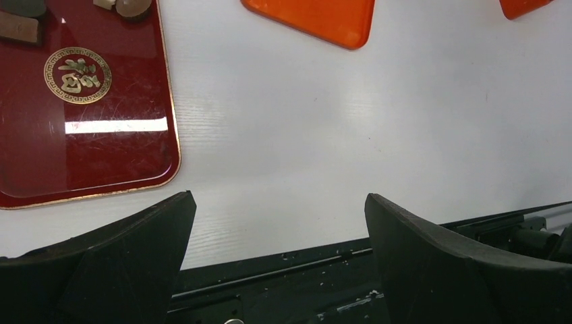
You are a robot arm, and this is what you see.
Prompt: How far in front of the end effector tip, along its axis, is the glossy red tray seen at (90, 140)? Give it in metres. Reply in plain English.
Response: Only counting the approach direction, the glossy red tray seen at (90, 140) is forward of the fingertip plane by 0.116 metres.

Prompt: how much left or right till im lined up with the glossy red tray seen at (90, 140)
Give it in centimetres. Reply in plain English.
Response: Measured left/right from the fingertips, the glossy red tray seen at (90, 140) sits 19.4 centimetres to the left.

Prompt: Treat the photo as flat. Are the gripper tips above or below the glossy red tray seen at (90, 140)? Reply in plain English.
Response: The gripper tips appear below the glossy red tray seen at (90, 140) in the photo.

